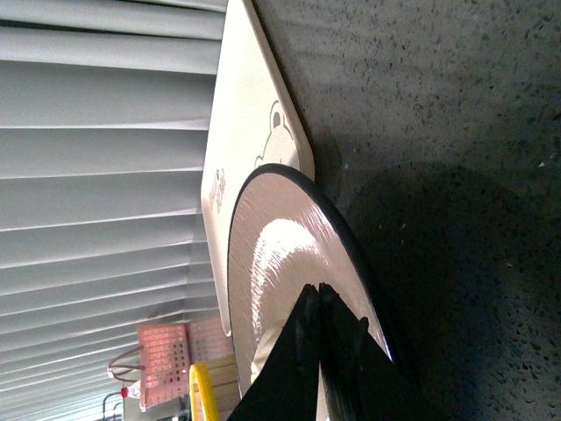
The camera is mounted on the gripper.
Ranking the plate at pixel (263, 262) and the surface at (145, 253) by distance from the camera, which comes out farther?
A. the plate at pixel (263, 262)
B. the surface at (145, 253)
B
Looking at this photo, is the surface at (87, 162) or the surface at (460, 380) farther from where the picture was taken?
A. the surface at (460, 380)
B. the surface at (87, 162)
B
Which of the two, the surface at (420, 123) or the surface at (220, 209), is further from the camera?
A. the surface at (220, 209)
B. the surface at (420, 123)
A
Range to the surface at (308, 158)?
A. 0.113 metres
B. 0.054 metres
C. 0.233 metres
C
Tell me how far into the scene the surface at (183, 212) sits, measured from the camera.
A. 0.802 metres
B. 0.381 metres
A
